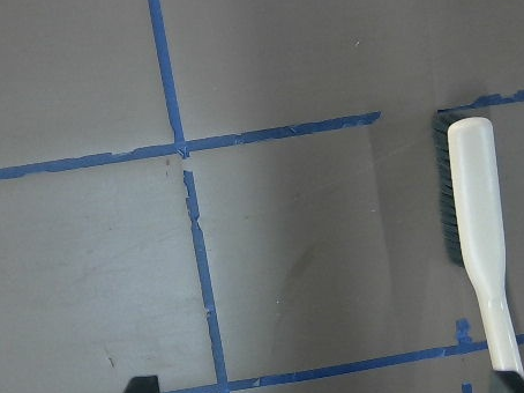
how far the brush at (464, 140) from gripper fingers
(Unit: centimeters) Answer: 34.1 cm
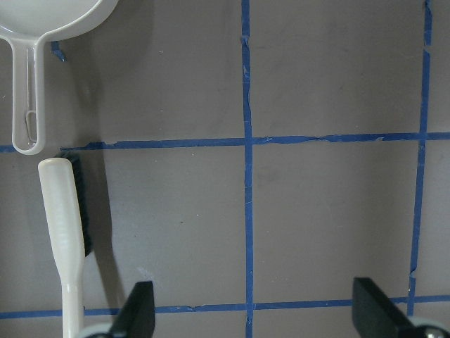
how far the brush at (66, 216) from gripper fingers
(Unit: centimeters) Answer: 30.6 cm
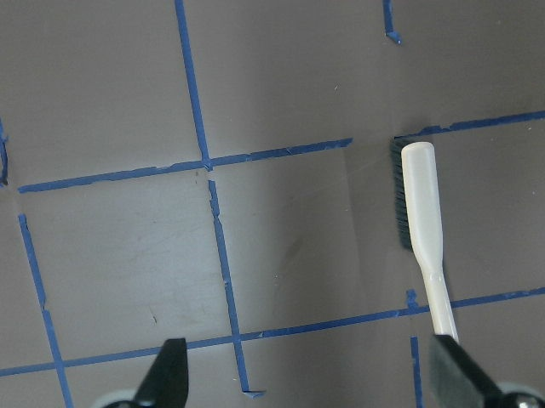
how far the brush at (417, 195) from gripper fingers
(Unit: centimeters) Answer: 34.2 cm
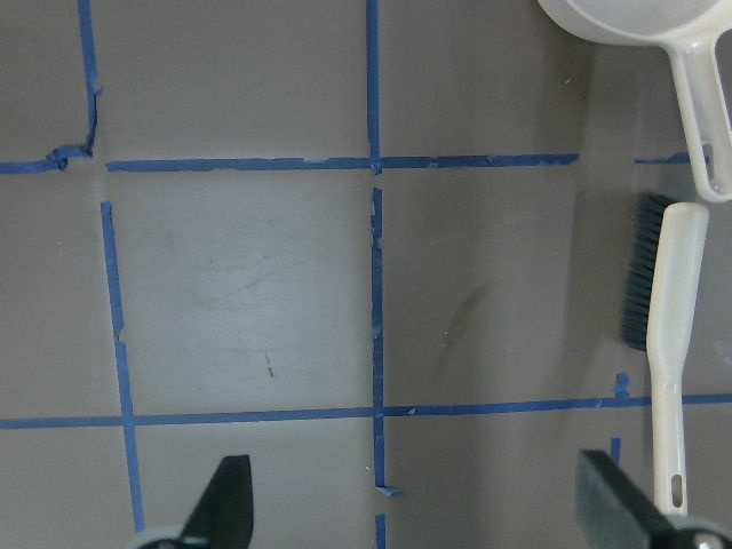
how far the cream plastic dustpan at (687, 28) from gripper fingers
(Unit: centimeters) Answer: 44.7 cm
